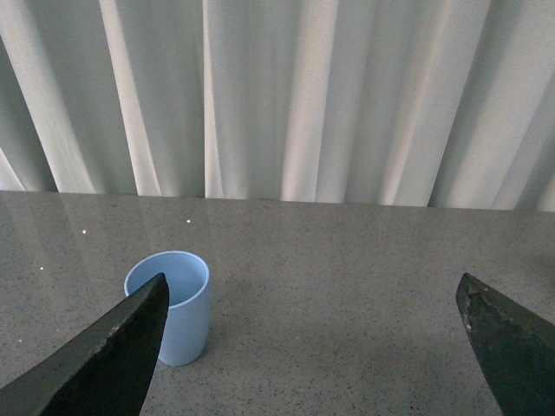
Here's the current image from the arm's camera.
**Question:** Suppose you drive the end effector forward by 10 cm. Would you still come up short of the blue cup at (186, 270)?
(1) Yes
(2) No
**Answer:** 1

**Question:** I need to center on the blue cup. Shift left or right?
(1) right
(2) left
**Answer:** 2

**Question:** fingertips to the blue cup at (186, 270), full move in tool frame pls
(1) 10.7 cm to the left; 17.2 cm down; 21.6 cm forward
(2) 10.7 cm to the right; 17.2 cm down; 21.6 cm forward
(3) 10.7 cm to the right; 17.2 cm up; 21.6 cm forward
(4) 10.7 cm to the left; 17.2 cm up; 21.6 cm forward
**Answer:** 1

